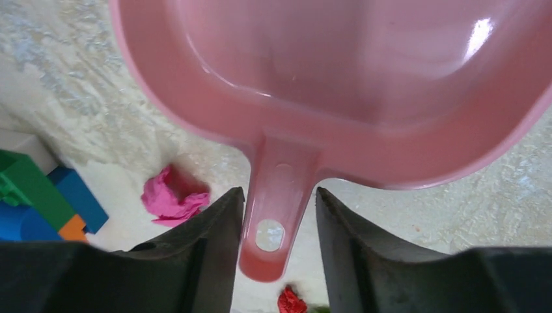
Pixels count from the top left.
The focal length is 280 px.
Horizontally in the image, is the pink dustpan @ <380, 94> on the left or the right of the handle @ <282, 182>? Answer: Right
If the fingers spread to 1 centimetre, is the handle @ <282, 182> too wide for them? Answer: Yes
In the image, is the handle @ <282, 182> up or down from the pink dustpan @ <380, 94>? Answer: Down
